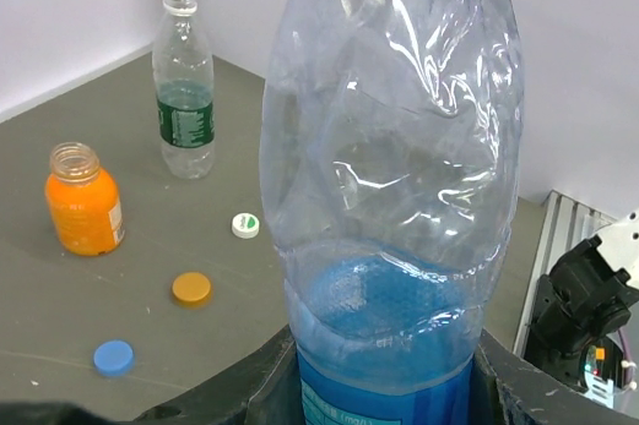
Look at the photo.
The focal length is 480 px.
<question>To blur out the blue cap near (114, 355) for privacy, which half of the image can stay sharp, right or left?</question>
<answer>Right.</answer>
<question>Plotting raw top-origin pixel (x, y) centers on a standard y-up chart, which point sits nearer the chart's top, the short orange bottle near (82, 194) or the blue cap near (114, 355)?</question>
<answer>The blue cap.</answer>
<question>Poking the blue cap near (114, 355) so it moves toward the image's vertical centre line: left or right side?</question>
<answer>Left.</answer>
